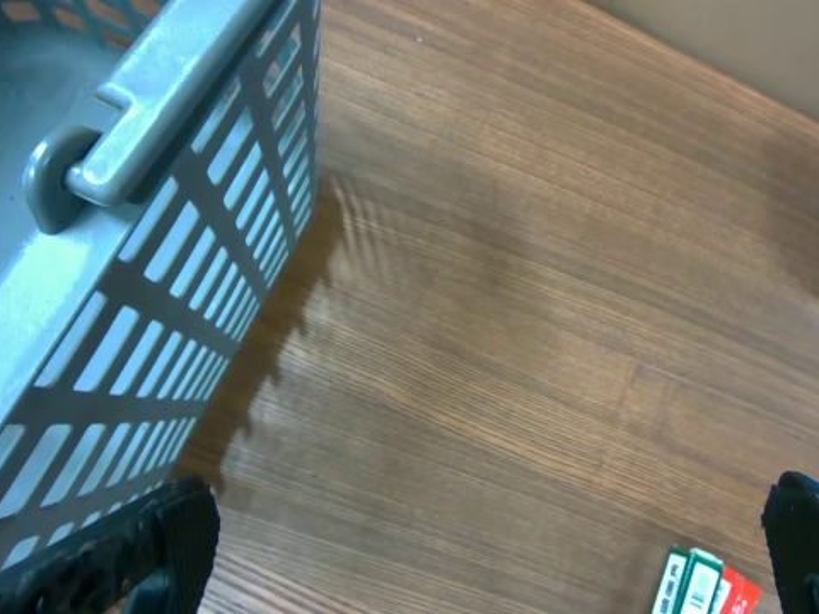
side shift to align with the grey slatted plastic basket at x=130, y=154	3.0 inches left
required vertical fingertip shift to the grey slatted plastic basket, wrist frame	2.0 inches up
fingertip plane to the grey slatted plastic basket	1.8 inches
